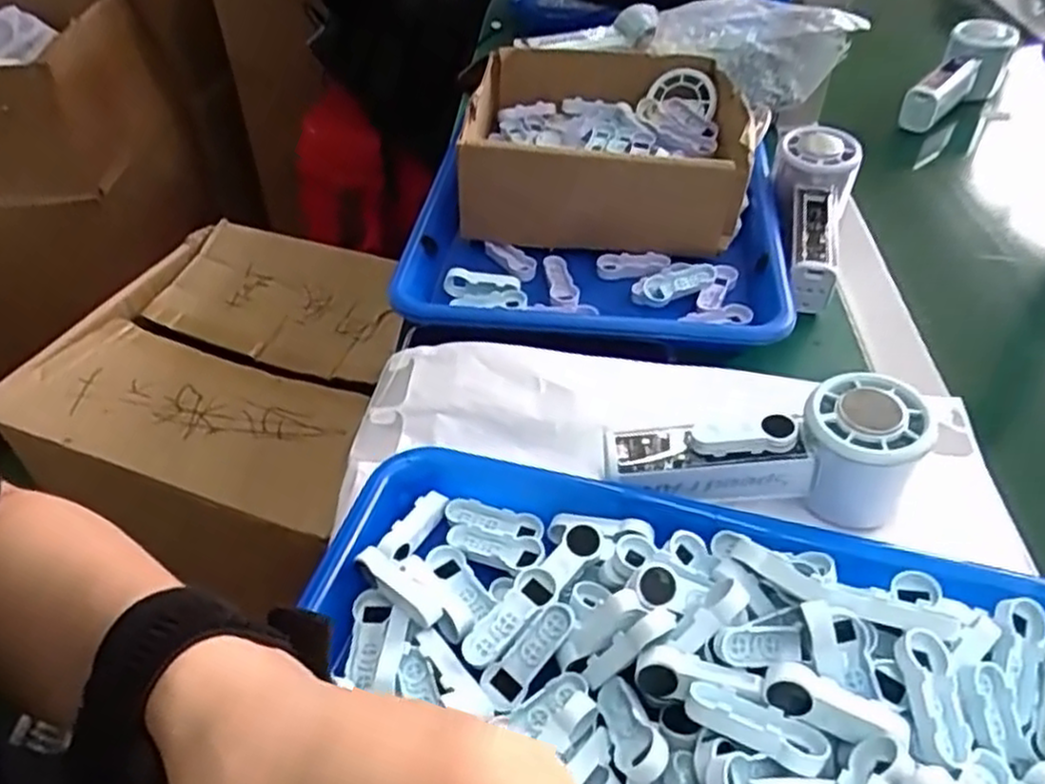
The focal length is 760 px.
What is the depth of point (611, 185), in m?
0.543
